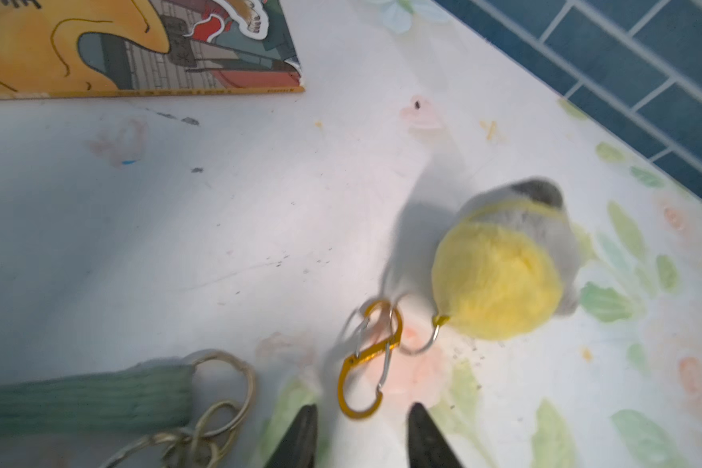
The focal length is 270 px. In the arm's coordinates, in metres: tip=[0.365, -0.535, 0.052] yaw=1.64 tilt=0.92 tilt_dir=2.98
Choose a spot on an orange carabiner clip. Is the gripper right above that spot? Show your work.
Orange carabiner clip: at (390, 343)
Spot straight below the gripper: (344, 403)
Gap right in the image: about 0.023 m
Gap up in the image: about 0.024 m
Image right, in the arm's axes = (cos(yaw), sin(yaw)) = (cos(1.64), sin(1.64)) = (-0.069, 0.998)
Image up, in the arm's axes = (-sin(yaw), cos(yaw)) = (-0.998, -0.069)
Move = gap right * image right + gap up * image up = 0.023 * (-0.069, 0.998) + 0.024 * (-0.998, -0.069) = (-0.026, 0.021) m
Goal = tip + move = (0.365, -0.535) + (-0.026, 0.021) = (0.339, -0.514) m
Length of the move = sqrt((-0.026)^2 + 0.021^2) = 0.033 m
Lined up (within 0.02 m)? 0.033 >= 0.02, so no
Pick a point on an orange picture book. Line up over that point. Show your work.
Orange picture book: at (63, 47)
Spot straight below the gripper: (344, 403)
Gap right in the image: about -0.149 m
Gap up in the image: about 0.153 m
Image right, in the arm's axes = (cos(yaw), sin(yaw)) = (cos(1.64), sin(1.64)) = (-0.069, 0.998)
Image up, in the arm's axes = (-sin(yaw), cos(yaw)) = (-0.998, -0.069)
Move = gap right * image right + gap up * image up = -0.149 * (-0.069, 0.998) + 0.153 * (-0.998, -0.069) = (-0.142, -0.159) m
Goal = tip + move = (0.365, -0.535) + (-0.142, -0.159) = (0.223, -0.694) m
Length of the move = sqrt((-0.142)^2 + (-0.159)^2) = 0.213 m
Lined up before moving (within 0.02 m)? 0.213 >= 0.02, so no
